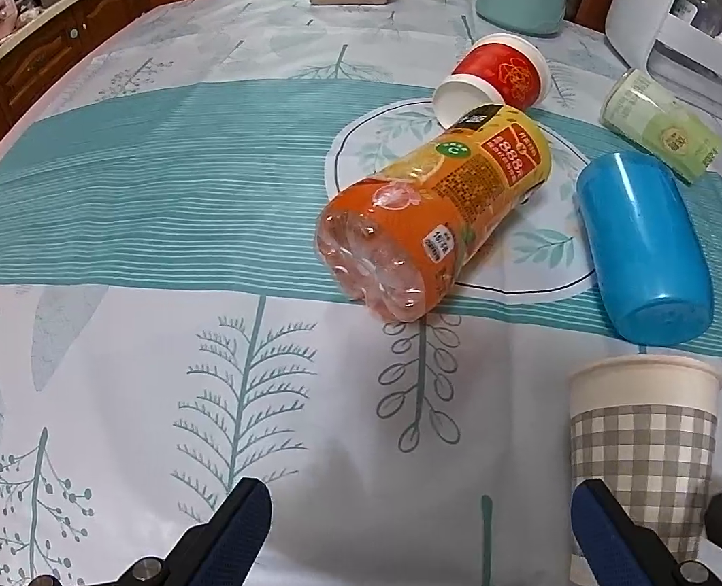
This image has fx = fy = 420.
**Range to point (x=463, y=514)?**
15.0 centimeters

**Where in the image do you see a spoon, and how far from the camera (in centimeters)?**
not visible

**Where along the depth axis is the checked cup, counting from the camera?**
10.9 centimeters

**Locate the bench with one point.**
not in the image

